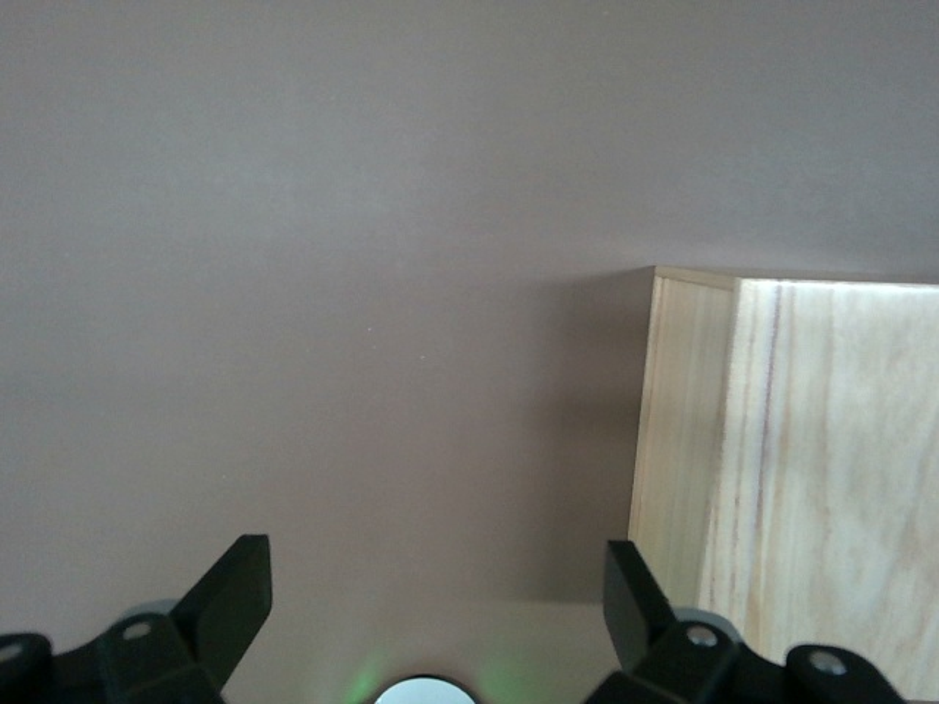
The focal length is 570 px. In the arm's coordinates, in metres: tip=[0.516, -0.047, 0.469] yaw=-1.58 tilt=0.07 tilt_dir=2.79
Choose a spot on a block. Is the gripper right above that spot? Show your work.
Block: pixel (784, 517)
Going straight down, the gripper lands at: (475, 347)
Offset right in the picture ~ 0.243 m
Offset up in the picture ~ -0.108 m
Picture right, in the arm's axes = (cos(yaw), sin(yaw)) = (cos(-1.58), sin(-1.58)) = (-0.009, -1.000)
Picture up, in the arm's axes = (-sin(yaw), cos(yaw)) = (1.000, -0.009)
Move = offset right * picture right + offset up * picture up = 0.243 * (-0.009, -1.000) + (-0.108) * (1.000, -0.009) = (-0.110, -0.242) m
Goal = tip + move = (0.516, -0.047) + (-0.110, -0.242) = (0.406, -0.289) m
Length of the move = sqrt((-0.110)**2 + (-0.242)**2) = 0.266 m
Lined up (within 0.02 m)? 0.266 >= 0.02, so no
